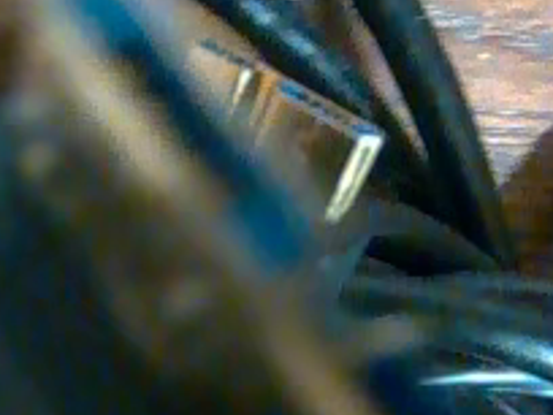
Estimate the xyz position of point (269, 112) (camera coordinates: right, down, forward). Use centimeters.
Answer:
(-0.1, -0.9, 9.2)

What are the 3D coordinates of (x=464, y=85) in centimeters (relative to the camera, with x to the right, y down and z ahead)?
(2.1, -1.4, 11.4)

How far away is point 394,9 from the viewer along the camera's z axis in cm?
9.9

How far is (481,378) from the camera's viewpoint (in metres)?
0.09

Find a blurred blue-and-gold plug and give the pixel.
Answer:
(218, 294)

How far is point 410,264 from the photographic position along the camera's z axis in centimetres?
9.8

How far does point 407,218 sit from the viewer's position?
97 millimetres

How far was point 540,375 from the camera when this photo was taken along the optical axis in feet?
0.31

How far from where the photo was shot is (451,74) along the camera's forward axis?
10.3 centimetres

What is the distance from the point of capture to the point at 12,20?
9.1 cm

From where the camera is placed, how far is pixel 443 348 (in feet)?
0.30
